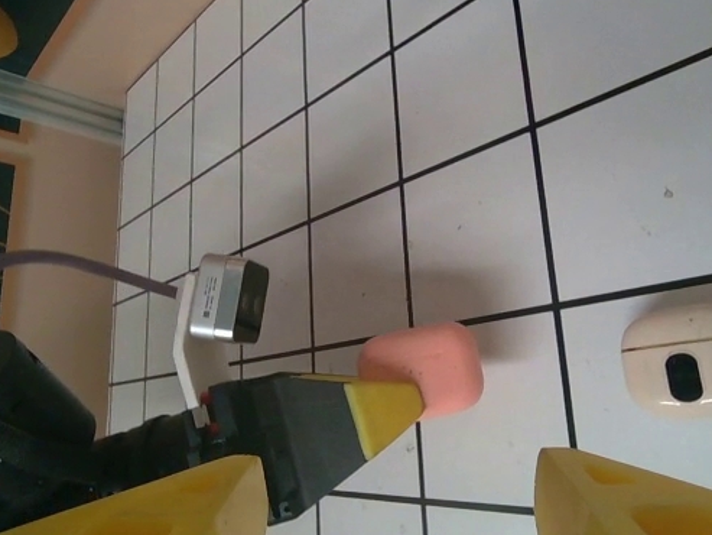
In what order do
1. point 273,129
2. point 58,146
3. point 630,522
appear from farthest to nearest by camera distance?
1. point 58,146
2. point 273,129
3. point 630,522

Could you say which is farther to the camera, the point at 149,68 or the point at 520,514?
the point at 149,68

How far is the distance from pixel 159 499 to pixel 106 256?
814 millimetres

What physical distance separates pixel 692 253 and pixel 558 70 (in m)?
0.124

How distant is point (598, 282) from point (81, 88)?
76.9 cm

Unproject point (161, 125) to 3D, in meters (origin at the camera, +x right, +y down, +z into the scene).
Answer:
(-0.236, -0.172, 0.704)

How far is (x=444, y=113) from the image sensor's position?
1.180 ft

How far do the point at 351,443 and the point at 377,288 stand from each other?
149 millimetres

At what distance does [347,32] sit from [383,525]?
1.171 ft

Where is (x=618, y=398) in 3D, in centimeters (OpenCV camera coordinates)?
(12.1, 6.0, 25.6)

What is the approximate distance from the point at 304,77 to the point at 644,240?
0.323 meters

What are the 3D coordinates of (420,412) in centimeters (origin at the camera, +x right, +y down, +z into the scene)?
(3.1, 6.9, 26.9)

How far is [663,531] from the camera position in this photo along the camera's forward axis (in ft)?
0.217

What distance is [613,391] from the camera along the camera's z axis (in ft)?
0.846

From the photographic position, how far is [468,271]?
330mm

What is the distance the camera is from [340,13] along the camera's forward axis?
458mm

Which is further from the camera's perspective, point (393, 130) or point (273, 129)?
point (273, 129)

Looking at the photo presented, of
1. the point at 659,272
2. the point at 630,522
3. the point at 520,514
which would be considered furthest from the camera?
the point at 520,514

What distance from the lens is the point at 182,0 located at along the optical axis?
0.639 m

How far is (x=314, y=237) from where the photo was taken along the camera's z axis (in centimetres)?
44.4

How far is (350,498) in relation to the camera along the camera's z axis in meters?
0.378

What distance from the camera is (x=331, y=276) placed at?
423 millimetres

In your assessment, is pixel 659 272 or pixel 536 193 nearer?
pixel 659 272
